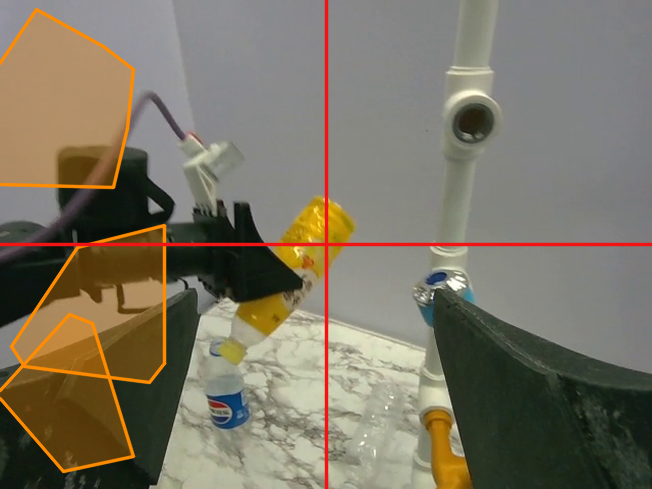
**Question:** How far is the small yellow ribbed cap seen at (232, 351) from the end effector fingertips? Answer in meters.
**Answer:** 0.330 metres.

